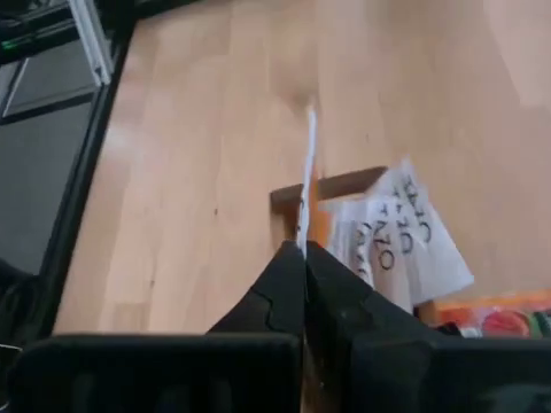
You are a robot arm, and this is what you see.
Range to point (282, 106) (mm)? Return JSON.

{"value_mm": 335}

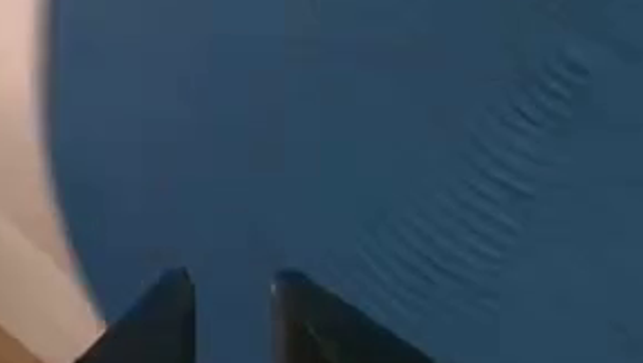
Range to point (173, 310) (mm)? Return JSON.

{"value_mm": 84}

